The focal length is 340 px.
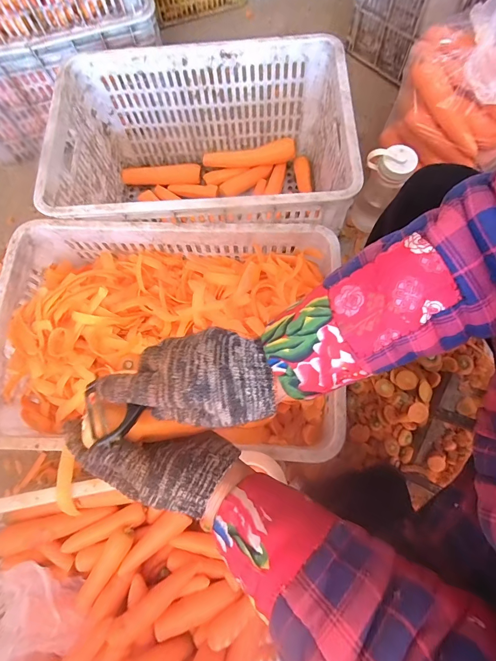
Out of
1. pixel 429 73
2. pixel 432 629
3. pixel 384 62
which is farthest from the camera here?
pixel 384 62

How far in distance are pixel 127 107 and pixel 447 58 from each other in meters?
0.626

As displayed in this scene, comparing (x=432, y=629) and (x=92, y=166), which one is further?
(x=92, y=166)

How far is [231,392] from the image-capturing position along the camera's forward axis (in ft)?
0.854

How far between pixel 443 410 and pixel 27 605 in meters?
0.791

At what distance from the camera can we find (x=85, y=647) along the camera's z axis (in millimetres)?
501

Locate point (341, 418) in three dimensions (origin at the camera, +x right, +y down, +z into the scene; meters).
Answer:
(0.123, 0.117, 0.447)

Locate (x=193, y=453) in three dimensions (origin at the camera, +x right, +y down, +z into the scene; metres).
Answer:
(-0.045, 0.101, 0.278)

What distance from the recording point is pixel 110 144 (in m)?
0.783

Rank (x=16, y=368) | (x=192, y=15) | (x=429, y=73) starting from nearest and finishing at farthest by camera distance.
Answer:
(x=16, y=368) → (x=429, y=73) → (x=192, y=15)

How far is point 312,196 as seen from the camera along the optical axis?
512 mm

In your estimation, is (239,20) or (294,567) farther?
(239,20)

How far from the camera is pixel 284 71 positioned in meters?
0.656

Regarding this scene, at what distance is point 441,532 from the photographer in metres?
0.293

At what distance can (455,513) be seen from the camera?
0.291m

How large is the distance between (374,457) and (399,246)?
552 mm

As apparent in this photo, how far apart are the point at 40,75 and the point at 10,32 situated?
82 millimetres

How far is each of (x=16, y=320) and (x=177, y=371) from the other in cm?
44.7

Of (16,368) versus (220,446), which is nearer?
(220,446)

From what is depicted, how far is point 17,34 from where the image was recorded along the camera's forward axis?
654mm

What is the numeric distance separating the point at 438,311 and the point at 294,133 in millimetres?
719

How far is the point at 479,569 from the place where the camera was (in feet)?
0.885

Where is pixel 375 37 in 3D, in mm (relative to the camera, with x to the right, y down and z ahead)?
(339, -782, 902)
